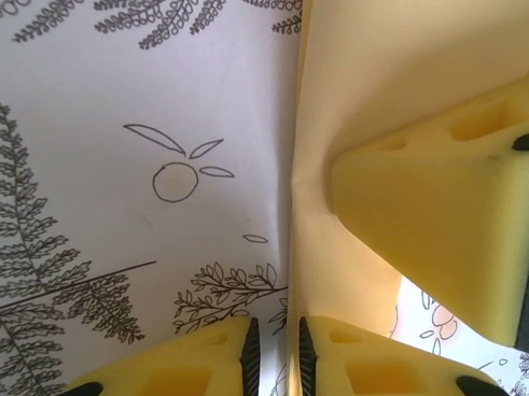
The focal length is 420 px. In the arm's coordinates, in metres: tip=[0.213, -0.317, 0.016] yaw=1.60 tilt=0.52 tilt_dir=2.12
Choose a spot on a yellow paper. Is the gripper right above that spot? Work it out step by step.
Yellow paper: at (427, 15)
Going straight down, the gripper lands at: (274, 327)
Error right in the image ≈ 0.017 m
Error up in the image ≈ 0.065 m
Image right, in the arm's axes = (cos(yaw), sin(yaw)) = (cos(1.60), sin(1.60)) = (-0.029, 1.000)
Image up, in the arm's axes = (-sin(yaw), cos(yaw)) = (-1.000, -0.029)
Move = error right · image right + error up · image up = 0.017 · (-0.029, 1.000) + 0.065 · (-1.000, -0.029) = (-0.065, 0.015) m
Target = tip + move = (0.213, -0.317) + (-0.065, 0.015) = (0.148, -0.302) m
Distance to move = √((-0.065)² + 0.015²) = 0.067 m
Lined up (within 0.02 m)? 0.067 ≥ 0.02, so no
